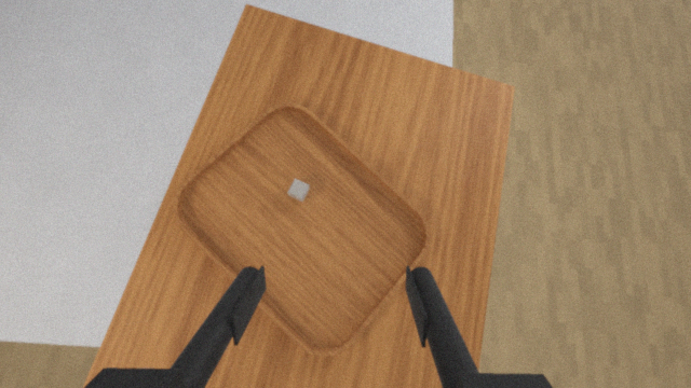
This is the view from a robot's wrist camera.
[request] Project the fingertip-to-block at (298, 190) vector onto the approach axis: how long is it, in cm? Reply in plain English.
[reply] Looking down the gripper's axis, the fingertips are behind the block at (298, 190) by 22 cm.
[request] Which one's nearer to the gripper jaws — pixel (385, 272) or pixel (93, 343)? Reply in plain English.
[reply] Of pixel (385, 272) and pixel (93, 343), the one with less distance to the fingertips is pixel (385, 272).
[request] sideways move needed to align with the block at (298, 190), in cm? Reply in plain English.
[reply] The sideways correction needed to align the end effector with the block at (298, 190) is 6 cm to the left.
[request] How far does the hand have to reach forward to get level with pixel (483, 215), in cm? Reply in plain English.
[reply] Ignoring sideways offset, pixel (483, 215) is ahead of the fingertips along the gripper's axis by 27 cm.
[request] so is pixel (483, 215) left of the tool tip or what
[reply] no
